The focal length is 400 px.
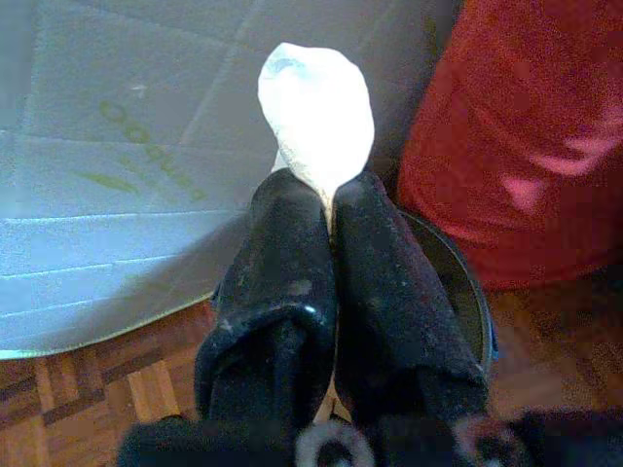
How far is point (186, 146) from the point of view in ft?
1.008

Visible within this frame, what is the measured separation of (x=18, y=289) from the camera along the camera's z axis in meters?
0.392

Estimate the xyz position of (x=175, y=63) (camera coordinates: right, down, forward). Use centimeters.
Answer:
(-7.9, -9.8, 23.5)

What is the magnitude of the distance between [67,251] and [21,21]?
23.8 cm

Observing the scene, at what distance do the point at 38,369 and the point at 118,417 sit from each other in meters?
0.186

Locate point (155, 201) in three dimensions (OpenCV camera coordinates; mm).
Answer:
(-139, -25, 357)

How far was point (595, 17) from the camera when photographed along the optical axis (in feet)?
0.544

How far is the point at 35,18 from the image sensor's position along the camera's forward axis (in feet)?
0.595

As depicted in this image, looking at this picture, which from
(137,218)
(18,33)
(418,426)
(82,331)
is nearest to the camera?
(418,426)

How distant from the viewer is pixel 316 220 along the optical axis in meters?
0.068

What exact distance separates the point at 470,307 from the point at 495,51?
275mm

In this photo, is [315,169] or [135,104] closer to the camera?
[315,169]

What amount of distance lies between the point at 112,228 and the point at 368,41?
275mm

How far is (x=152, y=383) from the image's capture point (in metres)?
0.699

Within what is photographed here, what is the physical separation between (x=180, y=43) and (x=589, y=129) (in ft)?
0.803

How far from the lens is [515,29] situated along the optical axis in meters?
0.198

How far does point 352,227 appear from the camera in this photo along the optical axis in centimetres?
6.8

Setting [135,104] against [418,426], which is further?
[135,104]

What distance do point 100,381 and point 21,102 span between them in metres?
0.642

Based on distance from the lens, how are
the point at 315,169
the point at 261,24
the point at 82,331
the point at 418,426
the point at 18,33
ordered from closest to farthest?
the point at 418,426
the point at 315,169
the point at 18,33
the point at 261,24
the point at 82,331

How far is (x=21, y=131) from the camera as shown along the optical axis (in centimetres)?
23.1

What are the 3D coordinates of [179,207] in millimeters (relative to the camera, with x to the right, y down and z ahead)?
(-126, -21, 385)

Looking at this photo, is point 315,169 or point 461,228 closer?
point 315,169
